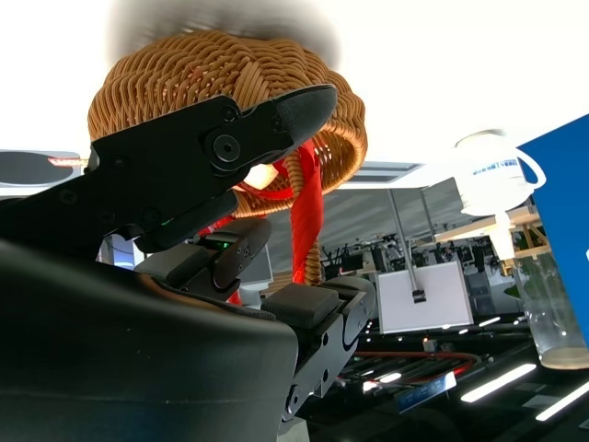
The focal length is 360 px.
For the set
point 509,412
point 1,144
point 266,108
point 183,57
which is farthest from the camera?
point 509,412

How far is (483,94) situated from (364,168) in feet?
0.648

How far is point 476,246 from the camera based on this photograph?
534.8 cm

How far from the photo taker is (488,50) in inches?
11.94

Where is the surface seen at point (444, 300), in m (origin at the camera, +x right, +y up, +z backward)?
(0.581, -0.303, -1.422)

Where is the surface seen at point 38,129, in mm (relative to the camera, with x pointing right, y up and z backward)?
(-207, 75, -287)

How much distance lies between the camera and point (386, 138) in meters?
0.451

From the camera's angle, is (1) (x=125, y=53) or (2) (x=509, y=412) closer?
(1) (x=125, y=53)

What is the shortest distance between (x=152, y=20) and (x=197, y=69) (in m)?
0.059

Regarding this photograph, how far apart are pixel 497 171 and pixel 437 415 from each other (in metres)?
3.743

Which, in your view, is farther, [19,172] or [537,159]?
[537,159]

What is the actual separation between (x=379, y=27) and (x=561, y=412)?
4012 mm

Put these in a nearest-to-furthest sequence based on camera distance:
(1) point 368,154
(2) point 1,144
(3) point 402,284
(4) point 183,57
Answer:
1. (4) point 183,57
2. (2) point 1,144
3. (1) point 368,154
4. (3) point 402,284

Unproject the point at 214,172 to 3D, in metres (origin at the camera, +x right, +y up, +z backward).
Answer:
(-0.019, 0.012, -0.086)

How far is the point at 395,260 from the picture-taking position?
4157 millimetres

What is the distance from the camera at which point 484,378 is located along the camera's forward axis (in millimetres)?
3855

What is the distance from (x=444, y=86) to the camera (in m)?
0.348

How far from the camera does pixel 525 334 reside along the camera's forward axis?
431.0 cm

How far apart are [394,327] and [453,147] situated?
1.102 metres

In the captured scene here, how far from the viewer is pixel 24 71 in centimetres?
22.5

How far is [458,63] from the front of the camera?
12.41 inches

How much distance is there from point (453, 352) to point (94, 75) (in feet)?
16.830

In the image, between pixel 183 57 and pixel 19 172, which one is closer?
pixel 183 57
